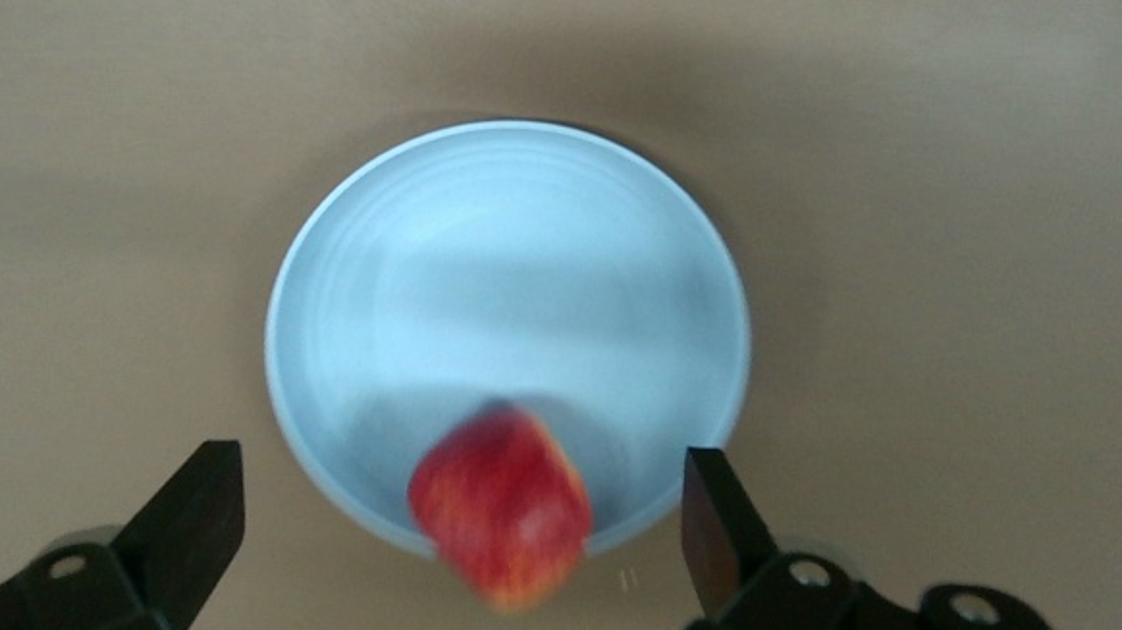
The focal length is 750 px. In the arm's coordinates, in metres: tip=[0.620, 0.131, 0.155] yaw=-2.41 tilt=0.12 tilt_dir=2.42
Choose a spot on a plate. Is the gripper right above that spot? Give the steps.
Plate: at (519, 262)
Where the gripper would land: (482, 278)
Gap right in the image ~ 0.015 m
Gap up in the image ~ 0.006 m
Image right, in the arm's axes = (cos(yaw), sin(yaw)) = (cos(-2.41), sin(-2.41)) = (-0.744, -0.668)
Image up, in the arm's axes = (-sin(yaw), cos(yaw)) = (0.668, -0.744)
Move = gap right * image right + gap up * image up = 0.015 * (-0.744, -0.668) + 0.006 * (0.668, -0.744) = (-0.007, -0.014) m
Target = tip + move = (0.620, 0.131) + (-0.007, -0.014) = (0.613, 0.117) m
Length of the move = sqrt((-0.007)**2 + (-0.014)**2) = 0.016 m
Lined up (within 0.02 m)? 0.016 < 0.02, so yes
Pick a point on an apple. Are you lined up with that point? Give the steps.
Apple: at (498, 499)
Where the gripper would land: (482, 278)
Gap right in the image ~ 0.005 m
Gap up in the image ~ -0.069 m
Image right, in the arm's axes = (cos(yaw), sin(yaw)) = (cos(-2.41), sin(-2.41)) = (-0.744, -0.668)
Image up, in the arm's axes = (-sin(yaw), cos(yaw)) = (0.668, -0.744)
Move = gap right * image right + gap up * image up = 0.005 * (-0.744, -0.668) + (-0.069) * (0.668, -0.744) = (-0.050, 0.048) m
Target = tip + move = (0.620, 0.131) + (-0.050, 0.048) = (0.570, 0.179) m
Length of the move = sqrt((-0.050)**2 + 0.048**2) = 0.069 m
Lined up (within 0.02 m)? 0.069 >= 0.02, so no
